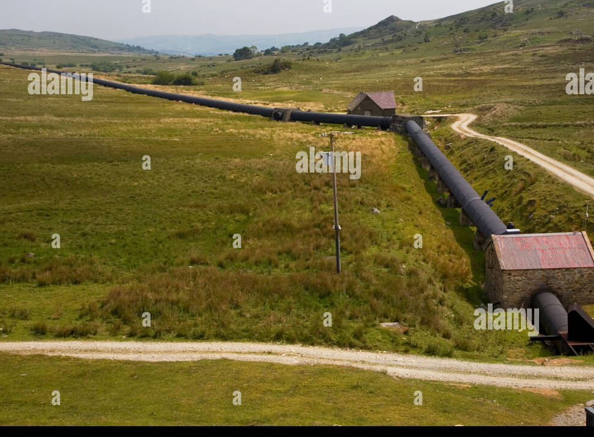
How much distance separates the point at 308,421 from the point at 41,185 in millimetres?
36797

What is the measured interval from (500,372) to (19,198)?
116ft

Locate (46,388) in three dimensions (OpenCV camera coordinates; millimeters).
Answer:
(-7606, 5150, 17672)

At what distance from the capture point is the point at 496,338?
80.7 ft

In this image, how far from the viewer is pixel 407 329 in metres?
24.1

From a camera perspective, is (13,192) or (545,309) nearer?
(545,309)

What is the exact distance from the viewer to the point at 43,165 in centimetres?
4982

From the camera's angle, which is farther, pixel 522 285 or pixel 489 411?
pixel 522 285

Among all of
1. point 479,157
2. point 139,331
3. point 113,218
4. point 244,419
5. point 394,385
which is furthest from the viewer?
point 479,157

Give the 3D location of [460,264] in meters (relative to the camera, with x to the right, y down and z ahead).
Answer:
(9.68, 2.69, 32.52)

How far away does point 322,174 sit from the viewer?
49.6 meters

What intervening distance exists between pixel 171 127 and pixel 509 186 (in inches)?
1832

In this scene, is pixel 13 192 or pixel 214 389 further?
pixel 13 192

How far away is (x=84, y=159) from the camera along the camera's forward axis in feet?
174

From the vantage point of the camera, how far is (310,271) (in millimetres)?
29615

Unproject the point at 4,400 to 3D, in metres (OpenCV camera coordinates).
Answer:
(-8.34, 5.18, 16.69)

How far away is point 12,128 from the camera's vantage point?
6531cm

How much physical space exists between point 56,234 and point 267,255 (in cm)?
1304

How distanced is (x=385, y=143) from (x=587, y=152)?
21.7 m

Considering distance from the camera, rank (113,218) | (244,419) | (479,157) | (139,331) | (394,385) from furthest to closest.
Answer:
(479,157) > (113,218) > (139,331) > (394,385) > (244,419)

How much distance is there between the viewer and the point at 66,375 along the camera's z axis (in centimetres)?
1882

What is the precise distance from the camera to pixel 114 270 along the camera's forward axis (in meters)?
30.3

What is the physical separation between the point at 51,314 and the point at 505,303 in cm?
2099
